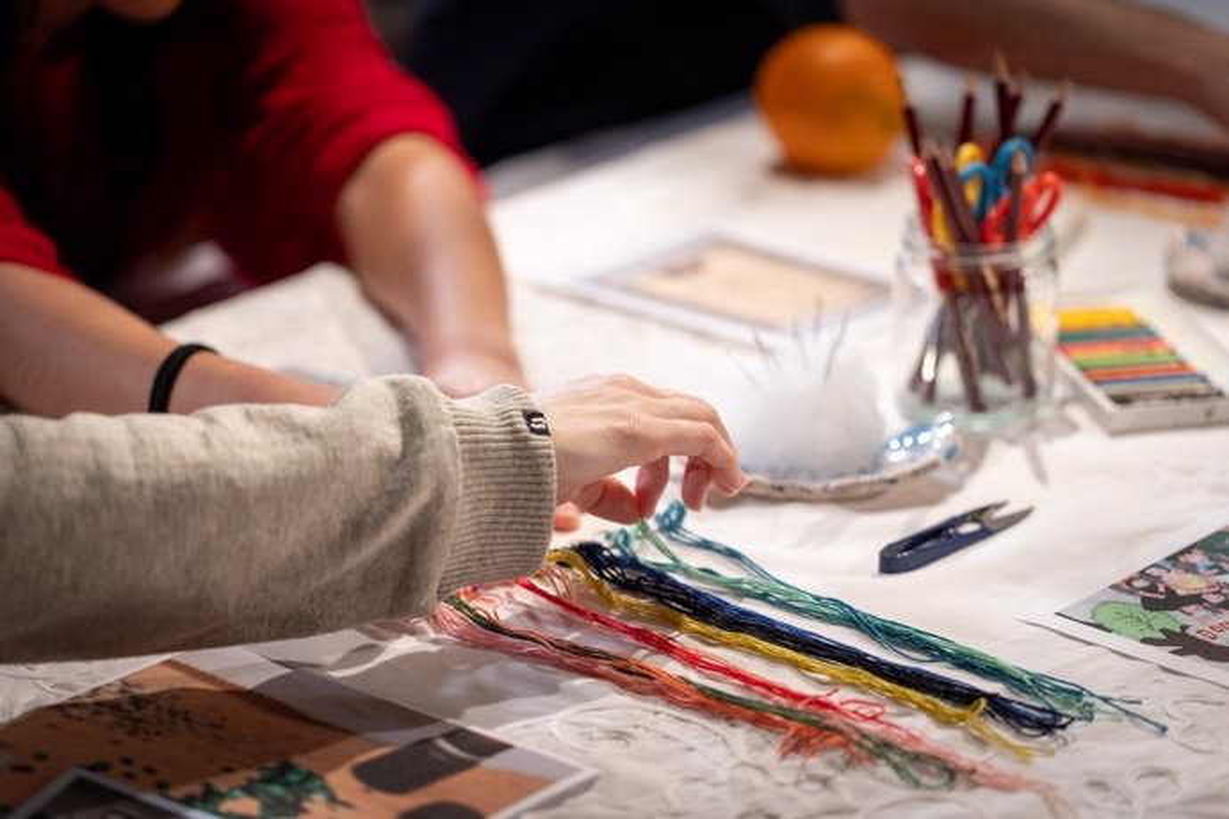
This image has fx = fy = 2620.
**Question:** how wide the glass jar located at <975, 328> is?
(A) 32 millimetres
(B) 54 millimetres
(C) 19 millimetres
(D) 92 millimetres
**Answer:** D

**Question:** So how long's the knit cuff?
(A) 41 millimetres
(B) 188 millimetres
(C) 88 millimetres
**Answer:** C

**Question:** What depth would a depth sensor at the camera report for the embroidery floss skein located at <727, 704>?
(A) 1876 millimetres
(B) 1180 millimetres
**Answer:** B

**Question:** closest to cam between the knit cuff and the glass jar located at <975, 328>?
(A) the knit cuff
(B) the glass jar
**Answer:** A

